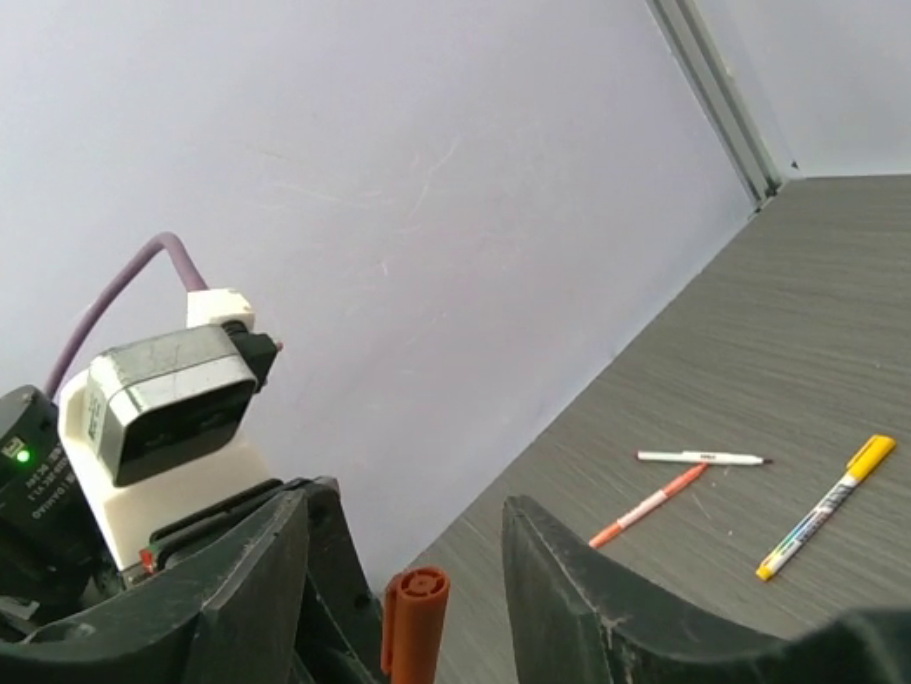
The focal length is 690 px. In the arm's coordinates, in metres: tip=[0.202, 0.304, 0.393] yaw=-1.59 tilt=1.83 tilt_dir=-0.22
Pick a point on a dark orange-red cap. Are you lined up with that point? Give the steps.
Dark orange-red cap: at (416, 596)
Spot straight below the gripper: below the image
Gap right in the image: about -0.011 m
Gap up in the image: about -0.005 m (measured in the arm's xy plane; from this camera angle, the point appears above the landing spot)
Image right, in the arm's axes = (cos(yaw), sin(yaw)) = (cos(-1.59), sin(-1.59)) = (-0.019, -1.000)
Image up, in the arm's axes = (-sin(yaw), cos(yaw)) = (1.000, -0.019)
Move = gap right * image right + gap up * image up = -0.011 * (-0.019, -1.000) + (-0.005) * (1.000, -0.019) = (-0.005, 0.011) m
Target = tip + move = (0.202, 0.304) + (-0.005, 0.011) = (0.197, 0.315) m
Length of the move = sqrt((-0.005)^2 + 0.011^2) = 0.012 m
Lined up (within 0.02 m)? 0.012 < 0.02, so yes
